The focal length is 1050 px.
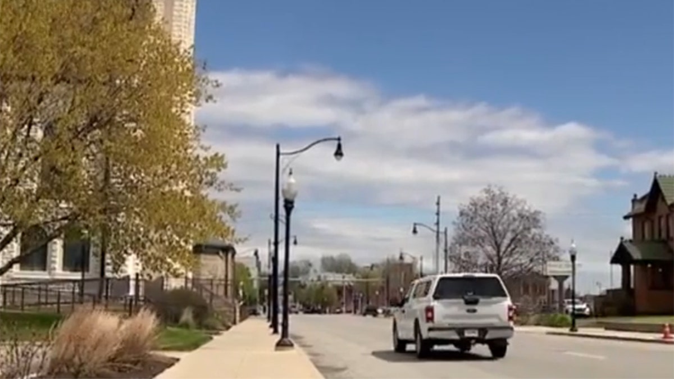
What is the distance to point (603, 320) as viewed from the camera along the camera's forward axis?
58125 mm

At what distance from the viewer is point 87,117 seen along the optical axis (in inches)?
758

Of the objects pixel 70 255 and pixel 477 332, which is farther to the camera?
pixel 70 255

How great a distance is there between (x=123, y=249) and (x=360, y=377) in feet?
19.0

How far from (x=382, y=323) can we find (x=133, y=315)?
41344mm

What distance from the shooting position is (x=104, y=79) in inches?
753

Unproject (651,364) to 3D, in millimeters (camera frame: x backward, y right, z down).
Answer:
(-21656, 6452, 3598)

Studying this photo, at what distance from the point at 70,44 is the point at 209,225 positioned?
519cm

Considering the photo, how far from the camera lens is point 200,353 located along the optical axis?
79.6ft

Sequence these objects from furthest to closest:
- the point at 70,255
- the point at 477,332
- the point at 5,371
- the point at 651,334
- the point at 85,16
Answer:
the point at 70,255 > the point at 651,334 > the point at 477,332 > the point at 85,16 > the point at 5,371

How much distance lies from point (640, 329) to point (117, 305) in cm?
2196

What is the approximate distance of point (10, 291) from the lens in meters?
46.4

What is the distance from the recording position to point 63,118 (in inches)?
721

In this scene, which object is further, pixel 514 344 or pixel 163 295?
pixel 163 295

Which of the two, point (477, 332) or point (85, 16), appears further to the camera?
point (477, 332)

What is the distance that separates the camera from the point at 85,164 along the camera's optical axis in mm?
19422

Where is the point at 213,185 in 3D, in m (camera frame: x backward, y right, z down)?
(-23.12, -2.72, -0.10)

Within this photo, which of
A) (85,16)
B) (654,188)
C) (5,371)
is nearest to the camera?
(5,371)

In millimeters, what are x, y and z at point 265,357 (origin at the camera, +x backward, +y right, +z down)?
(-23625, -1604, 3774)

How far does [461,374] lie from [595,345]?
13.7m

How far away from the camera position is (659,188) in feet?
221

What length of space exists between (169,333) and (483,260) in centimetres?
4817

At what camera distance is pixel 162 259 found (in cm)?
2230
